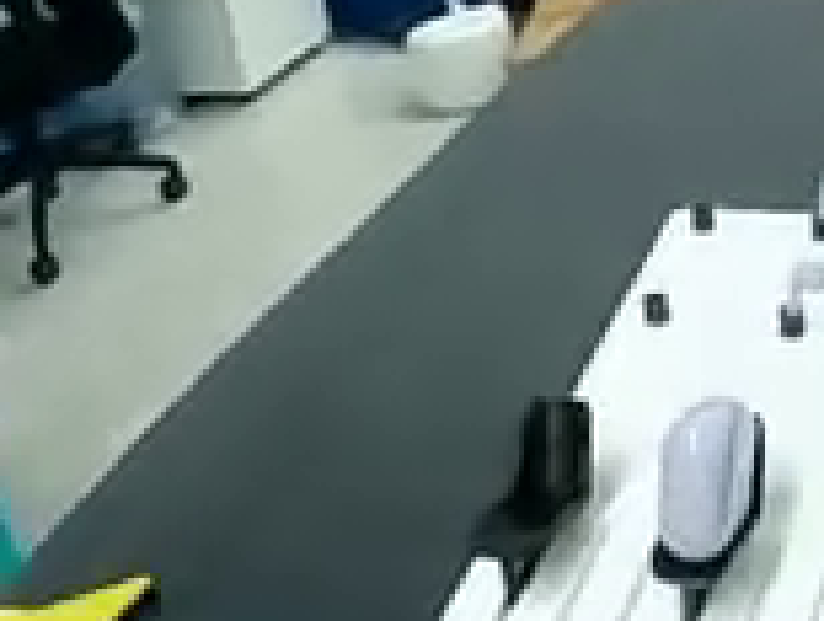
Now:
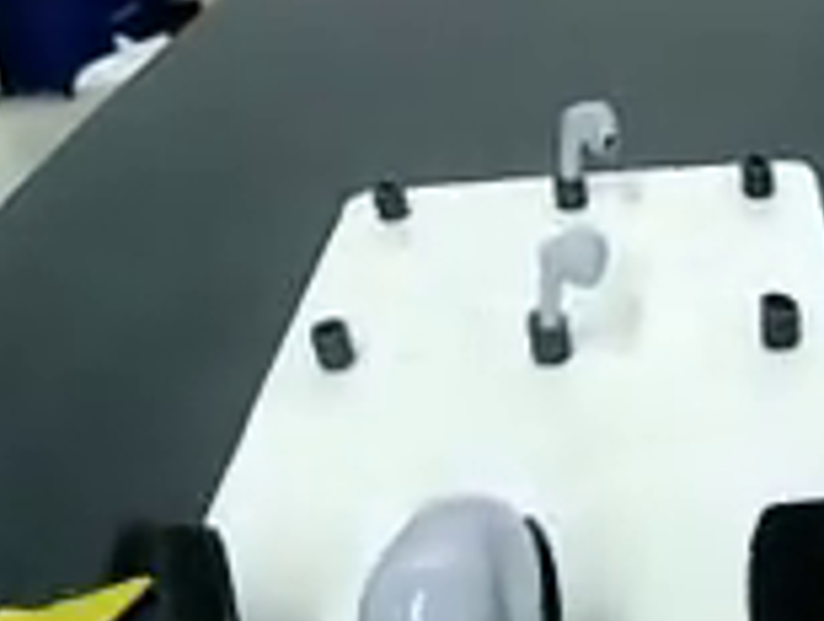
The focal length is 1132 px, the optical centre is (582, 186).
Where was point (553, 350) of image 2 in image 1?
[792, 329]
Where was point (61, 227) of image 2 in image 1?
[460, 202]
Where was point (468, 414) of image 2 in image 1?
[733, 358]
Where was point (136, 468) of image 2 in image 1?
[518, 370]
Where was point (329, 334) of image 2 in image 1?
[654, 302]
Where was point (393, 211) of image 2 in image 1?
[703, 225]
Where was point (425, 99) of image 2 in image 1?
[732, 137]
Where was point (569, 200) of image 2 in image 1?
[821, 232]
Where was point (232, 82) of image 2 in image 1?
[589, 108]
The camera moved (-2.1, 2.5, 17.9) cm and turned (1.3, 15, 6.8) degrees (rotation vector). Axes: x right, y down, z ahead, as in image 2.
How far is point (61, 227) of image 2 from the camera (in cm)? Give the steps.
Match in image 1: (460, 202)
Lens distortion: too large to triangulate
Depth by eye ~ 41.7 cm
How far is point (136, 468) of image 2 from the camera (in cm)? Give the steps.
Match in image 1: (518, 370)
Lens distortion: too large to triangulate
Depth by eye ~ 28.5 cm
